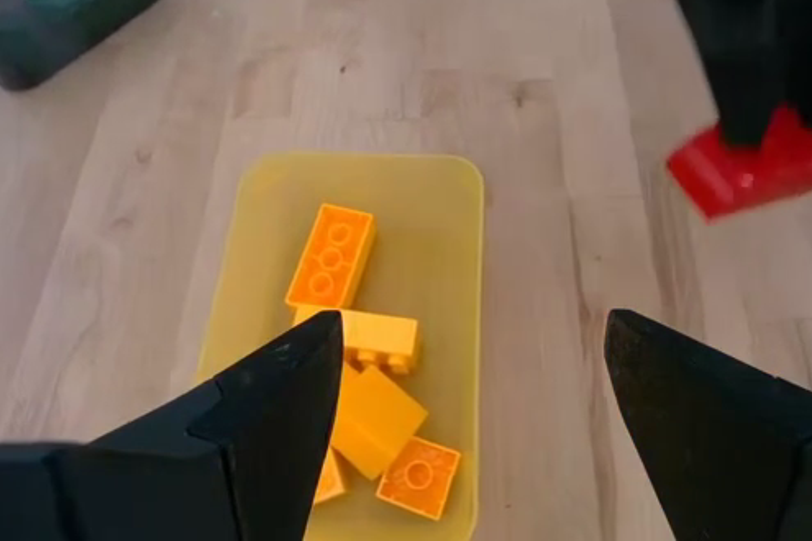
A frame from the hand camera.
<question>If the red block at (735, 179) slid straight away from the gripper, which way would it move across this image, right or left? Format: JSON</question>
<answer>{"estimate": "right"}</answer>
<question>Is the red block at (735, 179) more or less of a hazard to an arm working on the right side of the view than to one on the left? Format: JSON</question>
<answer>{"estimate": "more"}</answer>
